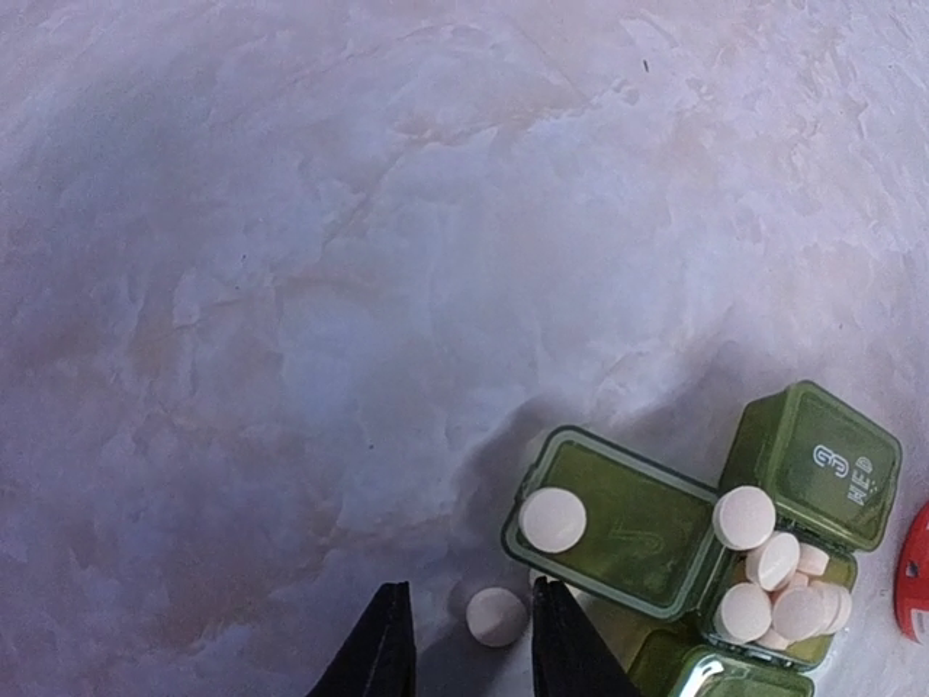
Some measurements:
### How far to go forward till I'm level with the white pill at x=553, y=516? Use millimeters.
6 millimeters

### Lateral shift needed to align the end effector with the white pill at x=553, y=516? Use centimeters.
1.5 centimeters to the right

